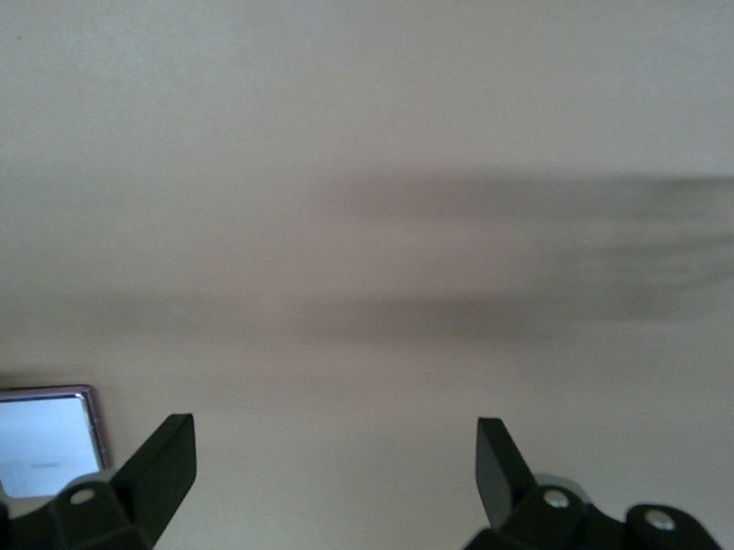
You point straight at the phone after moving 22.8 cm to the left and 9.1 cm down.
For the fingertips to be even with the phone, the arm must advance 17.5 cm.
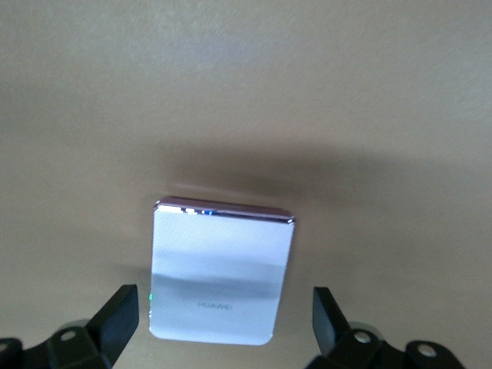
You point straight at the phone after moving 0.4 cm to the left and 2.3 cm up.
